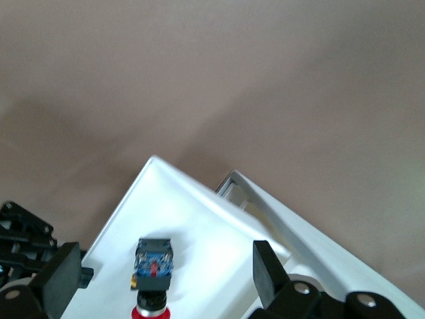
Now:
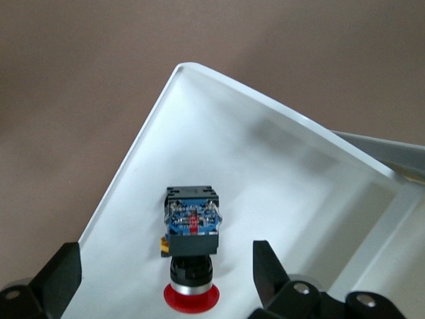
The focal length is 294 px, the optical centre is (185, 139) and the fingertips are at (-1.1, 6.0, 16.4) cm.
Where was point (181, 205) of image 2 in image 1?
[146, 256]
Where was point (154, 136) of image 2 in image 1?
[132, 203]
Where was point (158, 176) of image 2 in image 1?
[133, 230]
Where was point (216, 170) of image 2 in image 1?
[174, 228]
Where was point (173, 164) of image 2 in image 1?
[145, 222]
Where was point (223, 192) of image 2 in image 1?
[178, 244]
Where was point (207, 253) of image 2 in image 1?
[162, 289]
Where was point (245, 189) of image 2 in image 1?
[193, 243]
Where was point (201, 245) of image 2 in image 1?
[158, 284]
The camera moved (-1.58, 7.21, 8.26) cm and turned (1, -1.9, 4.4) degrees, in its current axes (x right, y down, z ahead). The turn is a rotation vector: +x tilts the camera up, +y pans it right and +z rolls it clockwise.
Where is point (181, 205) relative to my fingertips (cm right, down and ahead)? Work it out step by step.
Same point in image 1: (146, 256)
Lens distortion: small
Without the rotation = (146, 256) rotated by (-1, 1.9, -4.4) degrees = (165, 264)
Parallax in y = 264 - 205 = 59 px
Pixels from centre = 264 - 139 = 125 px
Depth = (focal length · move down - pixels from centre · move ahead) / parallax = (294 · 7.21 - 125 · 8.26) / 59 = (2119.74 - 1032.5) / 59 = 1087.24 / 59 = 18.4 cm
Right of the camera = (x - centre x) · depth / focal length = (181 - 185) · 18.4 / 294 = -0.3 cm
Down from the camera = (y - centre y) · depth / focal length = (205 - 139) · 18.4 / 294 = 4.1 cm
From the fingertips = (right, down, depth) - fingertips = (-0.3, 4.1, 18.4) - (-1.1, 6.0, 16.4) = (0.8, -1.9, 2.0) cm
If I closed now, would that point be between the fingertips? no
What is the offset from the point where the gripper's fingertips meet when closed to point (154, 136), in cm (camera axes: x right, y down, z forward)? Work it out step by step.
Same point in image 1: (132, 203)
Lens distortion: small
Without the rotation = (132, 203) rotated by (-1, 1.9, -4.4) degrees = (147, 212)
Parallax in y = 212 - 136 = 76 px
Pixels from centre = 212 - 139 = 73 px
Depth = (focal length · move down - pixels from centre · move ahead) / parallax = (294 · 7.21 - 73 · 8.26) / 76 = (2119.74 - 602.98) / 76 = 1516.76 / 76 = 20.0 cm
Right of the camera = (x - centre x) · depth / focal length = (154 - 185) · 20.0 / 294 = -2.1 cm
Down from the camera = (y - centre y) · depth / focal length = (136 - 139) · 20.0 / 294 = -0.2 cm
From the fingertips = (right, down, depth) - fingertips = (-2.1, -0.2, 20.0) - (-1.1, 6.0, 16.4) = (-1.0, -6.2, 3.6) cm
If I closed now, would that point be between the fingertips? no
